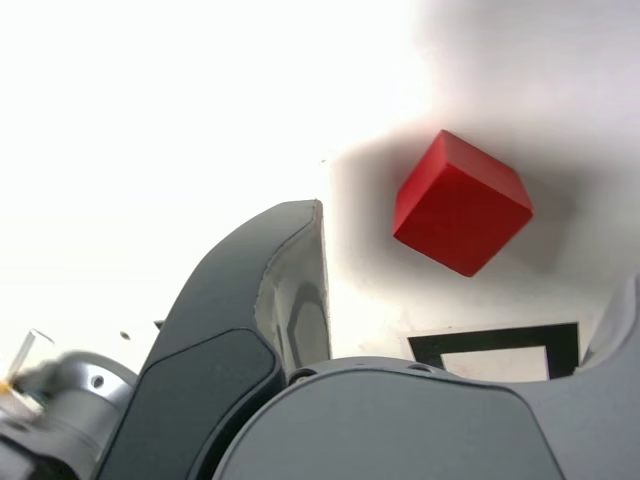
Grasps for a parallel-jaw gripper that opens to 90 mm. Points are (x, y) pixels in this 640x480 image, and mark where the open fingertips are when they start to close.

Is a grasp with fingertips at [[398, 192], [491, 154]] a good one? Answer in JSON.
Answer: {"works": false, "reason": "too_narrow"}

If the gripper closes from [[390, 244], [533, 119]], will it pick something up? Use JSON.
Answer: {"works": true}

